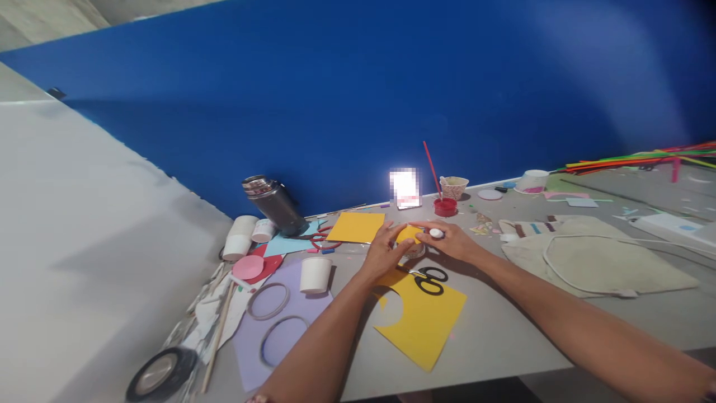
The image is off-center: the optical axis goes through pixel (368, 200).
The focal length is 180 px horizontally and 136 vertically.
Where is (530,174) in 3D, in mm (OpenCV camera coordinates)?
(457, -98, 497)

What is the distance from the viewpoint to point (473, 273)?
1.132ft

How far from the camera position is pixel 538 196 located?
50.9cm

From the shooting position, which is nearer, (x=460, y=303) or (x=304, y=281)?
(x=460, y=303)

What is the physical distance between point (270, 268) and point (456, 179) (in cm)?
62.0

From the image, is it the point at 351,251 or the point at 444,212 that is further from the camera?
the point at 444,212

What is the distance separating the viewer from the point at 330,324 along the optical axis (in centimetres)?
25.6

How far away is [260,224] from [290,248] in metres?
0.144

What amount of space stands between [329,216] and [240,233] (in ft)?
0.871

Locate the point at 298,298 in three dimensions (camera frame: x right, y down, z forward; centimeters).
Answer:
(-14.3, 26.9, 36.4)

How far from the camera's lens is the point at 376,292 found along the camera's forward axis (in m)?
0.343

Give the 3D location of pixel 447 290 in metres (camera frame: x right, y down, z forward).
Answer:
(0.147, 0.221, 0.328)

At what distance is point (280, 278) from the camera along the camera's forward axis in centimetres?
40.6

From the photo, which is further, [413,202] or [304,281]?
[413,202]

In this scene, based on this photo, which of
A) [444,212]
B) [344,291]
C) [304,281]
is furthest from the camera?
[444,212]

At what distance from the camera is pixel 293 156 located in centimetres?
105.1

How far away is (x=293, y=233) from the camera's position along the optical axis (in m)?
0.540

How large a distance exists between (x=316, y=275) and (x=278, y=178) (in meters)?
0.916

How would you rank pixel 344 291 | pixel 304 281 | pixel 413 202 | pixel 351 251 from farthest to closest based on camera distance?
pixel 413 202 → pixel 351 251 → pixel 304 281 → pixel 344 291

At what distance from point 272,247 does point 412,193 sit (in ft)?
1.548

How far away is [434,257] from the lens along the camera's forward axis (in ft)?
1.291

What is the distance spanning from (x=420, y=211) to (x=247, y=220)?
551 millimetres

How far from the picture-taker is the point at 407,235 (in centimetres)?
37.5
